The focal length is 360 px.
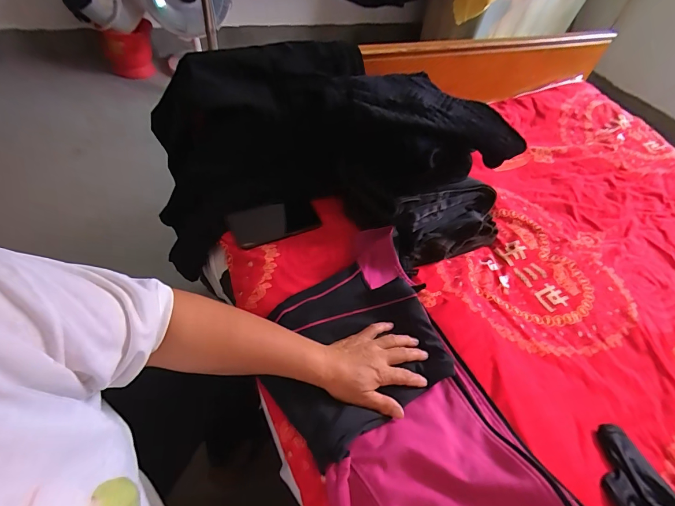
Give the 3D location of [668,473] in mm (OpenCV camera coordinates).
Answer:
(485, 323, 521)

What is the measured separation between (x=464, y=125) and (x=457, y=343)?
1.152 feet

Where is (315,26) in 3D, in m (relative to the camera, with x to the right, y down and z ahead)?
(-0.127, -1.322, 2.079)

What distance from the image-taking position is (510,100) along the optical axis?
3.487 feet

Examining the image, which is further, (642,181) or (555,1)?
(555,1)

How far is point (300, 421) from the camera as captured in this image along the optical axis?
16.52 inches

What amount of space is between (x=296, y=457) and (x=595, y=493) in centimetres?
37.9

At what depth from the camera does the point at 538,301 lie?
0.689m

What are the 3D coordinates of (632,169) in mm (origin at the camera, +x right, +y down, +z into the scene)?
(794, -225, 958)

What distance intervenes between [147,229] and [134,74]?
0.718 m

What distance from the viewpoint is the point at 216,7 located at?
1494mm

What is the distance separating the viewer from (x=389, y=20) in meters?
2.272

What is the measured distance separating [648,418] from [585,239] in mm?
391

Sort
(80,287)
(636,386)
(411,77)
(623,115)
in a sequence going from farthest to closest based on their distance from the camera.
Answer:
(623,115)
(411,77)
(636,386)
(80,287)

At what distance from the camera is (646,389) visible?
594 millimetres

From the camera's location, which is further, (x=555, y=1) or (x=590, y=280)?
(x=555, y=1)

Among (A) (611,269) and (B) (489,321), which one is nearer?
(B) (489,321)

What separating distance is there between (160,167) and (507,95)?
137.4 cm

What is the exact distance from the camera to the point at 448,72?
89.8cm

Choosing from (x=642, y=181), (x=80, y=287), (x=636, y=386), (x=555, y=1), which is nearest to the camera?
(x=80, y=287)

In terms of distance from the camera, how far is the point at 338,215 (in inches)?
26.98

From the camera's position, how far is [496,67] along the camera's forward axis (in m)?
0.954

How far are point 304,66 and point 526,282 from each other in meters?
0.607
